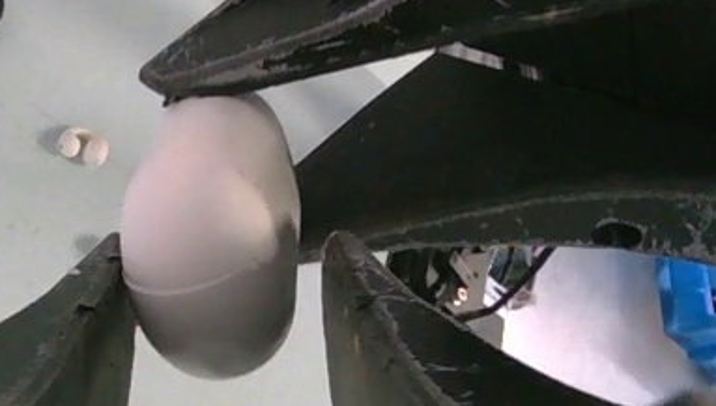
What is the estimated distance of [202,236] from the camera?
11.5cm

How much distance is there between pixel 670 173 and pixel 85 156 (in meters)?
0.352

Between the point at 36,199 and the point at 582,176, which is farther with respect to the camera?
the point at 36,199

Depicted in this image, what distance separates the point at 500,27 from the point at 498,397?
0.078 m

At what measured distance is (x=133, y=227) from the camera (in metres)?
0.118

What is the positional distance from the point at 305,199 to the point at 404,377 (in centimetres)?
9.1

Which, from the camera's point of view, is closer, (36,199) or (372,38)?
(372,38)

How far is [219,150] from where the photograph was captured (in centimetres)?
12.5

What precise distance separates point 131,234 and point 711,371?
3.158ft

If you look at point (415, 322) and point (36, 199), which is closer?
point (415, 322)

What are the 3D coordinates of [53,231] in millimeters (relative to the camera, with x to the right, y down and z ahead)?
(-162, 15, 410)

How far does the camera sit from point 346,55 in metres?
0.142

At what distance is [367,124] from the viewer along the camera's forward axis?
19.0 cm

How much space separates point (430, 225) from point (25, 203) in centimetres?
30.3

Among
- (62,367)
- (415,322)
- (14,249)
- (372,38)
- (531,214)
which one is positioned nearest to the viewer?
(62,367)

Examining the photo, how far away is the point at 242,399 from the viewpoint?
47.5 centimetres

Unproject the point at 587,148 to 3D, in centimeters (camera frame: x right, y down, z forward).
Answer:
(4.4, -1.1, 16.4)

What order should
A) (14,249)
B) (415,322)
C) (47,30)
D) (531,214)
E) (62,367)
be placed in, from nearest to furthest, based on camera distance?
(62,367), (415,322), (531,214), (14,249), (47,30)

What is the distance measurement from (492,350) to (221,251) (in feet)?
0.134

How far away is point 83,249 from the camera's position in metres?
0.420

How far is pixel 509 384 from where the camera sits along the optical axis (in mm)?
82

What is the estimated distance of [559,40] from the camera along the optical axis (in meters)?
0.176

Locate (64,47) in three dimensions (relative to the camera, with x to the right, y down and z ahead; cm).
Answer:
(-17.3, -9.1, 44.9)
